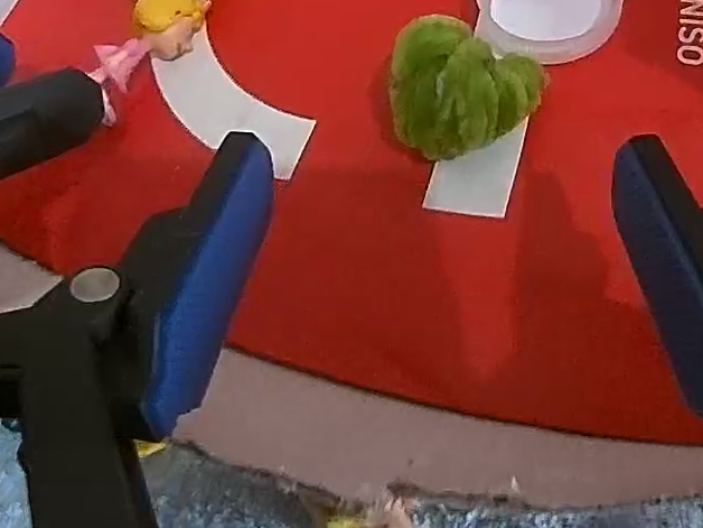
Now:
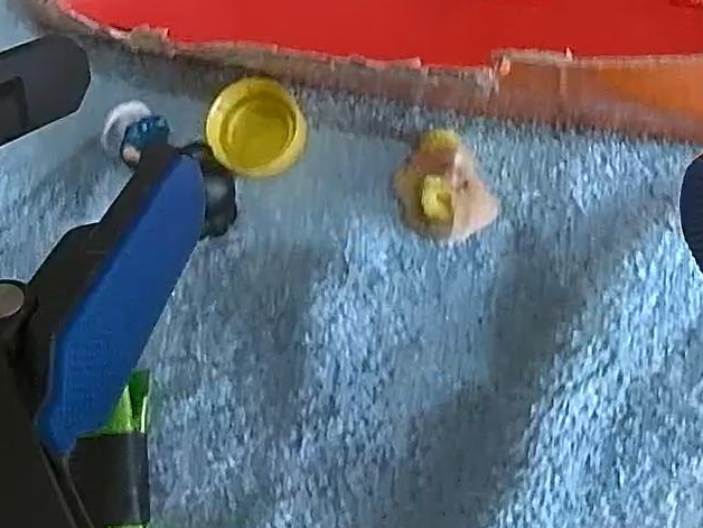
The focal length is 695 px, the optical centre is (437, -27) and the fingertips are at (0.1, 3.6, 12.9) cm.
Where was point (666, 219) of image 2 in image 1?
out of view
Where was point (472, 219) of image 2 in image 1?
out of view
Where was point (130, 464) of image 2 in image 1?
out of view
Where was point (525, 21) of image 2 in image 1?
[482, 267]
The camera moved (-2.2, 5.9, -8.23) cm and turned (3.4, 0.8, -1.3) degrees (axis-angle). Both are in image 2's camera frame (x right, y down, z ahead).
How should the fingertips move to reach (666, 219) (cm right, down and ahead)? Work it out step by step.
In image 1: out of view, so can't triangulate
Depth ≈ 17.7 cm
Right of the camera ≈ 6.4 cm
Down from the camera ≈ 6.8 cm
Offset = (right, down, depth) − fingertips = (6.4, 6.8, 17.7) − (0.1, 3.6, 12.9) = (6.3, 3.2, 4.8) cm
Would closing now pinch that exact spot? no
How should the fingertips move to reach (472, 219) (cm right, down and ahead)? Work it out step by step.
In image 1: out of view, so can't triangulate
Depth ≈ 17.7 cm
Right of the camera ≈ 1.0 cm
Down from the camera ≈ 6.6 cm
Offset = (right, down, depth) − fingertips = (1.0, 6.6, 17.7) − (0.1, 3.6, 12.9) = (0.9, 3.0, 4.8) cm
Would closing now pinch that exact spot? no
